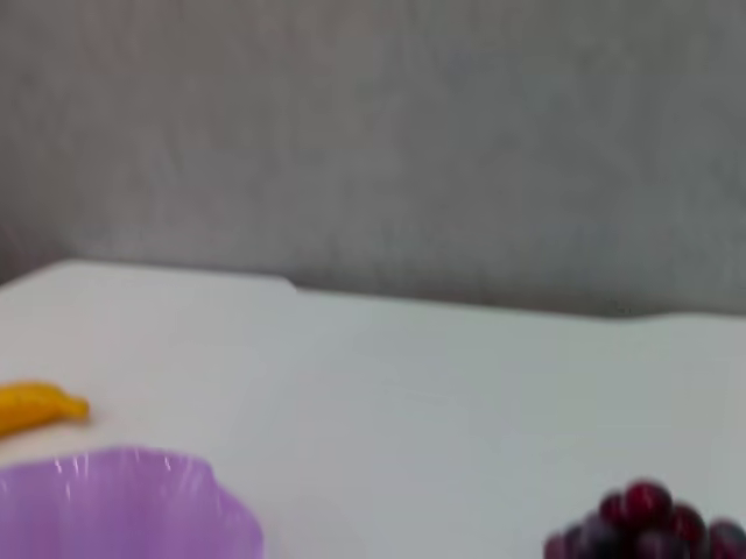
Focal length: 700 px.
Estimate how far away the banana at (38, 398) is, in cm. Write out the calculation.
Physical size ≈ 3.3 cm
Endpoints: (35, 381), (45, 424)
Apparent size = √((45 - 35)² + (424 - 381)²) = 44 px
Depth = focal length · physical size / apparent size = 700 · 3.3 / 44 = 52.5 cm
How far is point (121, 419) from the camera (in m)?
0.518
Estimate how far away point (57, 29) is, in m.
0.763
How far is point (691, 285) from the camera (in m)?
0.520
